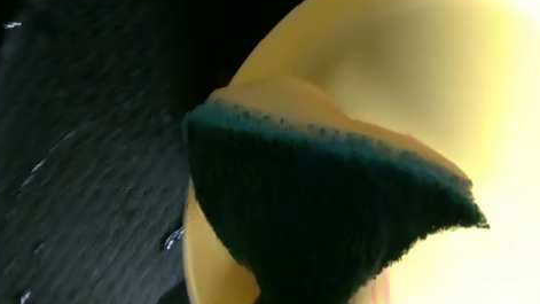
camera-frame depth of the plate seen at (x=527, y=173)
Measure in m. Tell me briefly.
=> It's about 0.135 m away.
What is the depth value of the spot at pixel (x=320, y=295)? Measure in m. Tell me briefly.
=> Close to 0.072 m.
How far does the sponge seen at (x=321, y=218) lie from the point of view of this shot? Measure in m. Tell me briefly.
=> Depth: 0.074 m.
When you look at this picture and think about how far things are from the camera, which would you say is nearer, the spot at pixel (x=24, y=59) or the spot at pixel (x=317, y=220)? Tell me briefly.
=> The spot at pixel (x=317, y=220) is nearer the lens.
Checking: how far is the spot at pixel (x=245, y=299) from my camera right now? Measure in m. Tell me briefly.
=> The spot at pixel (x=245, y=299) sits about 0.129 m away.
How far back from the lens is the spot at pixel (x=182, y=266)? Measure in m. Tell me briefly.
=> Its depth is about 0.140 m.
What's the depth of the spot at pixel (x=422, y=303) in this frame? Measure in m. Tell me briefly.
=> Around 0.142 m.
